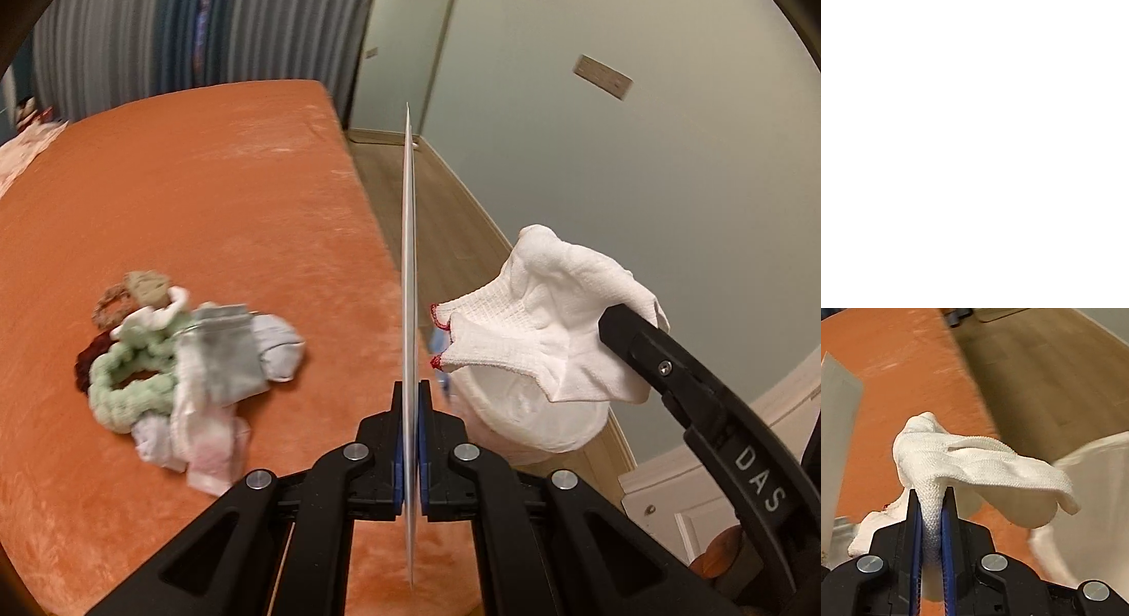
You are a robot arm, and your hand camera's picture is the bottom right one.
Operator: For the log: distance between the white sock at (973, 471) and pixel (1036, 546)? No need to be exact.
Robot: 25 cm
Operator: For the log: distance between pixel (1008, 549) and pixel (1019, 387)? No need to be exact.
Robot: 112 cm
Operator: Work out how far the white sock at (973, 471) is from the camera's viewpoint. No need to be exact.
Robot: 12 cm
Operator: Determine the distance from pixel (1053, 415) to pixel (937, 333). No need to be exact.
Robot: 58 cm
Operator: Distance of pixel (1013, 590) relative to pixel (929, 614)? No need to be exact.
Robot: 31 cm
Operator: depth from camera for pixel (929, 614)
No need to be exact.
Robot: 35 cm
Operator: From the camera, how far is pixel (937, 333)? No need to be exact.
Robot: 88 cm
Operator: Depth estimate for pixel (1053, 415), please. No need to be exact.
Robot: 124 cm
